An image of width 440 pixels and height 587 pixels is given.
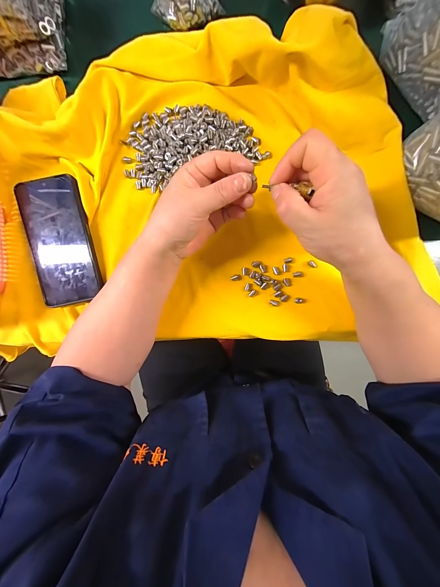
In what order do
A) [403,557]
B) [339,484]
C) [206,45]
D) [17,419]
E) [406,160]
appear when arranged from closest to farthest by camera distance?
[403,557] < [339,484] < [17,419] < [406,160] < [206,45]

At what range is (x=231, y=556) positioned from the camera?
0.127 m

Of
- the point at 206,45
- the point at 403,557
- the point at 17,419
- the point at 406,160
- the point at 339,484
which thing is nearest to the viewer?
the point at 403,557

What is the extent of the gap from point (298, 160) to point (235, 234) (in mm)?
121

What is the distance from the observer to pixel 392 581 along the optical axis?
115mm

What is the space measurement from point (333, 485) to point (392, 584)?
1.81 inches

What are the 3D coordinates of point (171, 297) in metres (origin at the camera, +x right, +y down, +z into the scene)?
(-0.063, 0.005, 0.274)

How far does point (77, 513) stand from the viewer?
13.5 centimetres

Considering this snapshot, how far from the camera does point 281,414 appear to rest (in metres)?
0.235

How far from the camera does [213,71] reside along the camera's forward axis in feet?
0.848

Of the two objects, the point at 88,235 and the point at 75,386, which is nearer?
the point at 75,386

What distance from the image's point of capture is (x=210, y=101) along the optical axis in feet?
0.867

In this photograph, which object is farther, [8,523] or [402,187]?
[402,187]

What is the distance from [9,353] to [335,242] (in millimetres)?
443

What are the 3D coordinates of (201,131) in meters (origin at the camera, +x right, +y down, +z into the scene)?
(-0.023, -0.202, 0.260)

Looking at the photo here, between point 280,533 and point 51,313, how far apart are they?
13.37 inches

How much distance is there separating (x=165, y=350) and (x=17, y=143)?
375 mm

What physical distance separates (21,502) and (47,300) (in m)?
0.208

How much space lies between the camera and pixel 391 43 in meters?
0.239

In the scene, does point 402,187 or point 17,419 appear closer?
point 17,419

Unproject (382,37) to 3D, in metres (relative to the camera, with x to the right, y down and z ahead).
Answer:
(0.198, -0.311, 0.254)

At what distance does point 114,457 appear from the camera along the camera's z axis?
178 mm

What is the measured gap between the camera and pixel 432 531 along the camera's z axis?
4.97 inches
